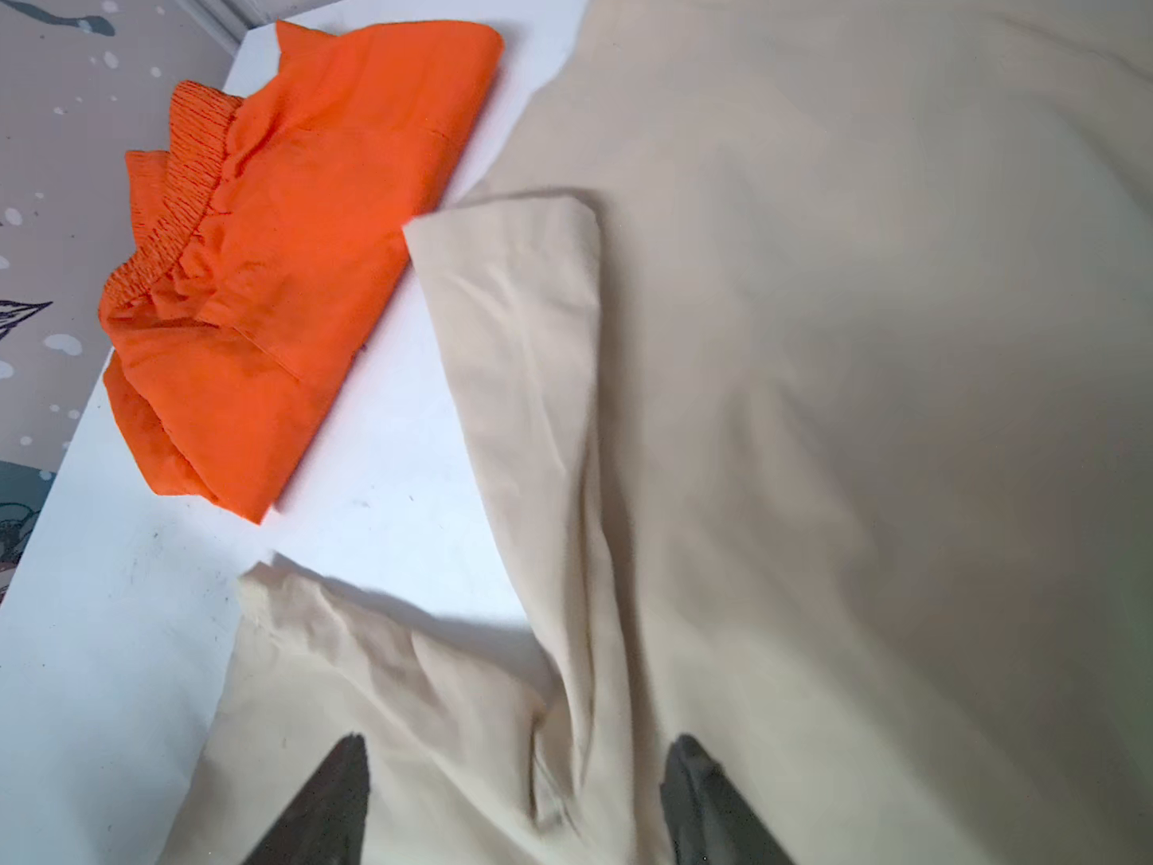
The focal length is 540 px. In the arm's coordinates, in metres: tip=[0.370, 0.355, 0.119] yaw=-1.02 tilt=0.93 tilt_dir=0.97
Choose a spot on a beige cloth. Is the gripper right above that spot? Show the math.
Beige cloth: pixel (889, 541)
Going straight down, the gripper lands at: (664, 715)
Gap right in the picture ≈ 0.075 m
Gap up in the picture ≈ 0.047 m
Picture right, in the arm's axes = (cos(yaw), sin(yaw)) = (cos(-1.02), sin(-1.02)) = (0.523, -0.852)
Picture up, in the arm's axes = (-sin(yaw), cos(yaw)) = (0.852, 0.523)
Move = gap right × picture right + gap up × picture up = 0.075 × (0.523, -0.852) + 0.047 × (0.852, 0.523) = (0.079, -0.039) m
Target = tip + move = (0.370, 0.355) + (0.079, -0.039) = (0.449, 0.316) m
Distance to move = √(0.079² + (-0.039)²) = 0.088 m
Lined up (within 0.02 m)? 0.088 ≥ 0.02, so no
